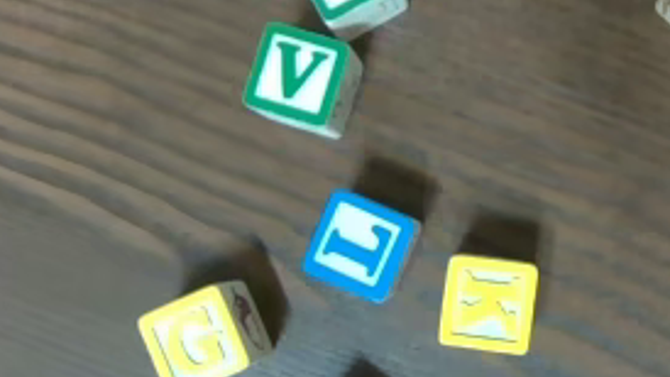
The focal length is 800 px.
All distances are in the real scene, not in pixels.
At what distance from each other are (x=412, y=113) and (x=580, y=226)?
7.6 cm

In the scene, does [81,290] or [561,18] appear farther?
[81,290]

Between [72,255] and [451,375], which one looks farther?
[72,255]

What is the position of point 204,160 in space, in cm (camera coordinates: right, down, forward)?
(-4.7, -1.0, 31.2)

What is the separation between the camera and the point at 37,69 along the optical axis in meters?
0.33

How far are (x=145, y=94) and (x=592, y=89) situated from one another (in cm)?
16.8

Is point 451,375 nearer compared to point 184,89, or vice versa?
point 451,375

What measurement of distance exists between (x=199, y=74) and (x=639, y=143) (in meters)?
0.17

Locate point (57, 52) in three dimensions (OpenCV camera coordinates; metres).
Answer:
(-0.102, -0.051, 0.326)

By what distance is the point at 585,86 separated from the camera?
0.940 ft

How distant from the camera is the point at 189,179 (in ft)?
1.03

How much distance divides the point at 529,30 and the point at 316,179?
0.10 meters

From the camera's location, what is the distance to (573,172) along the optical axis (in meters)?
0.28

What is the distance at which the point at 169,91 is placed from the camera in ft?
1.04

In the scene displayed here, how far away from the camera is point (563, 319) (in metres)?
0.28

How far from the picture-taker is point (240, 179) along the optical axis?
30.9 centimetres

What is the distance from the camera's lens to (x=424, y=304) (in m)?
0.29

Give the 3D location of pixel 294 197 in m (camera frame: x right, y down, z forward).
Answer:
(-0.013, 0.003, 0.305)

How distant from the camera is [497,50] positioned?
294mm

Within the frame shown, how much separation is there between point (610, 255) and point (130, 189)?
7.11 inches
